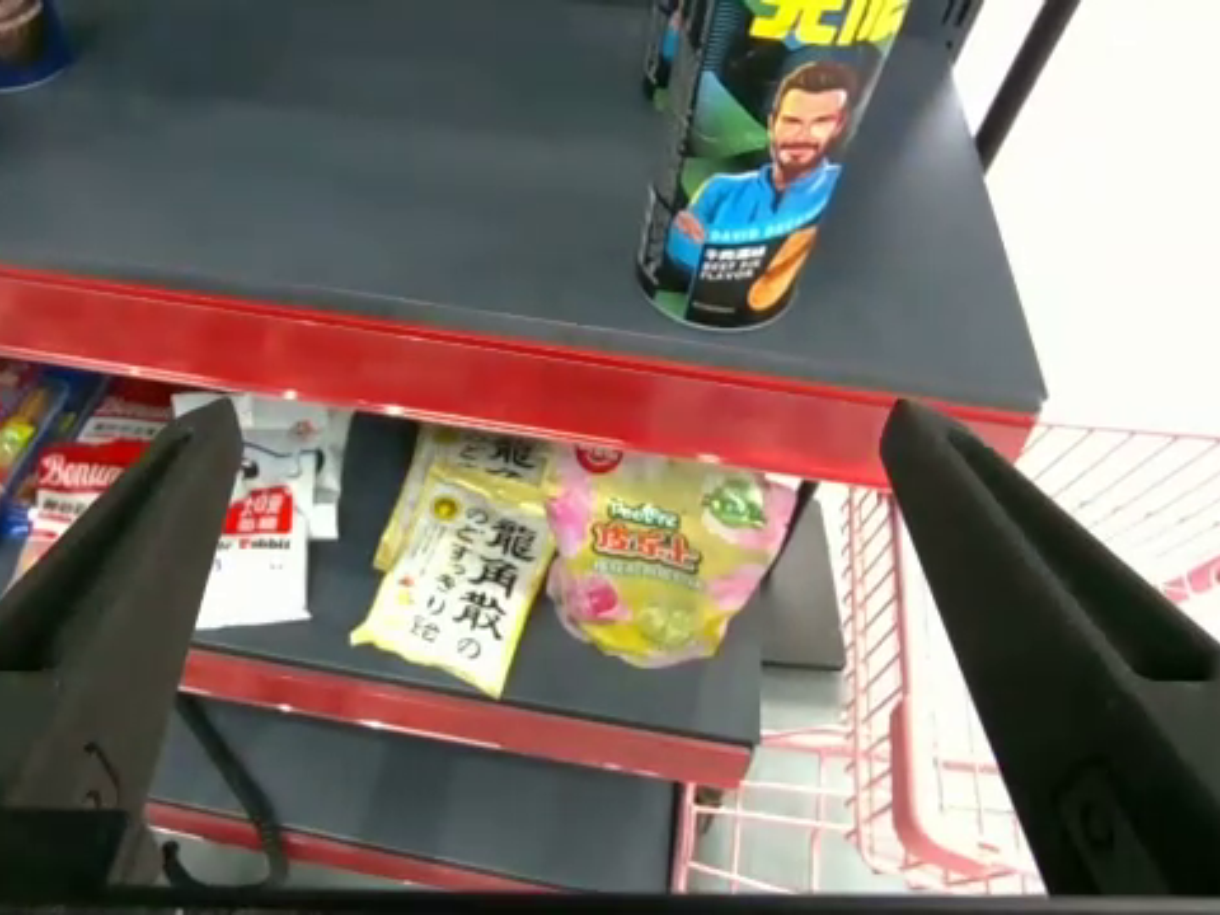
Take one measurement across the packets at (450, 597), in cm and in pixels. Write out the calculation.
Real size ≈ 16.0 cm
Edges: (426, 663), (489, 494)
Size in pixels = √((489 − 426)² + (663 − 494)²) = 180 px
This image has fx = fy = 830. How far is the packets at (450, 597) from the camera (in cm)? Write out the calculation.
Distance = focal length × real size ÷ size in pixels = 830 × 16.0 ÷ 180 = 73.8 cm
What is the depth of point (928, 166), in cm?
40.0
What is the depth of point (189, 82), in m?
0.448
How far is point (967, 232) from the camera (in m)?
0.369
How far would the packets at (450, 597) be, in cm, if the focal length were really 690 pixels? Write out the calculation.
Distance = focal length × real size ÷ size in pixels = 690 × 16.0 ÷ 180 = 61.3 cm
